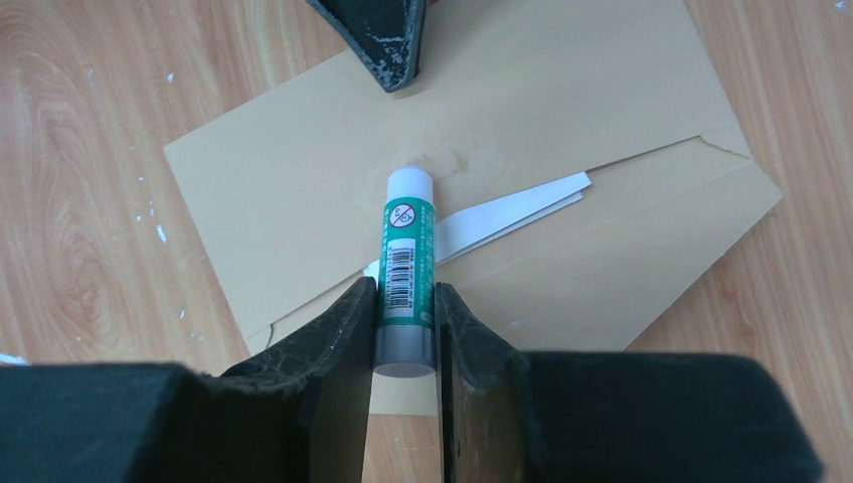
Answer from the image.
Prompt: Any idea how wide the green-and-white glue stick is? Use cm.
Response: ~1.8cm

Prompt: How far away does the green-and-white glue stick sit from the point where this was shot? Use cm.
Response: ~12.4cm

